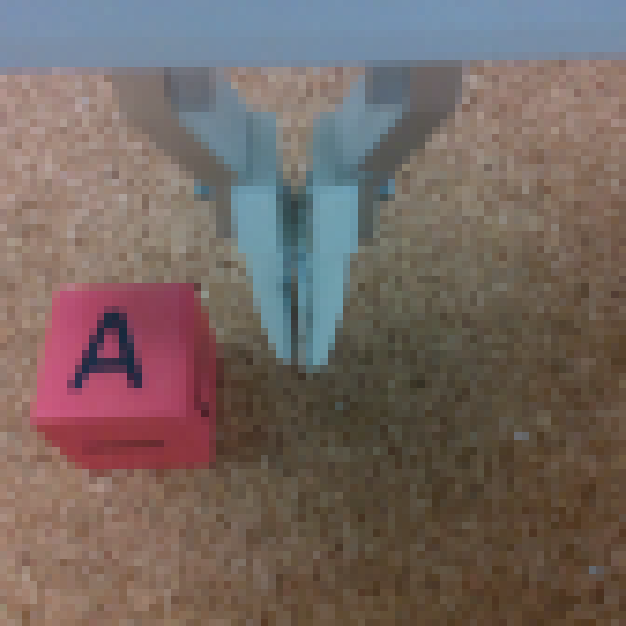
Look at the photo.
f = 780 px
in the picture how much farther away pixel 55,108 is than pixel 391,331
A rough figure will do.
About 6 cm further away.
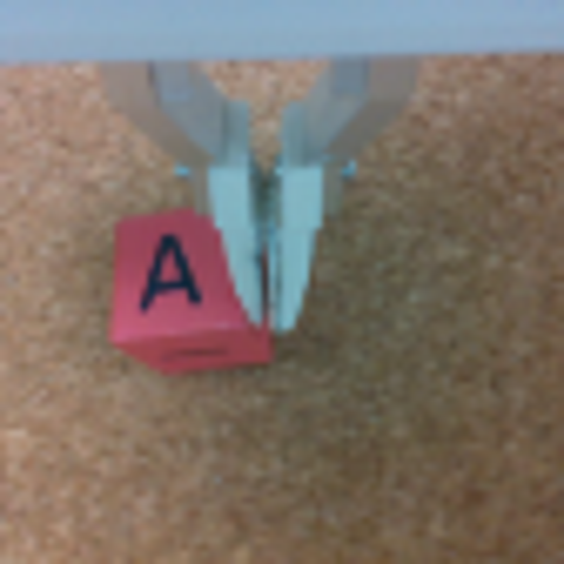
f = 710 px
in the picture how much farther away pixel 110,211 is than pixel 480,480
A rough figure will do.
About 4 cm further away.
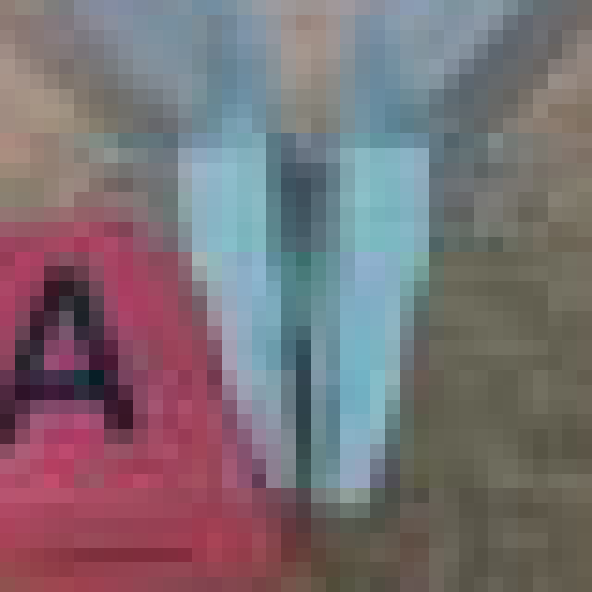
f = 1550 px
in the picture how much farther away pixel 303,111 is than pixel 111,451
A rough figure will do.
About 7 cm further away.
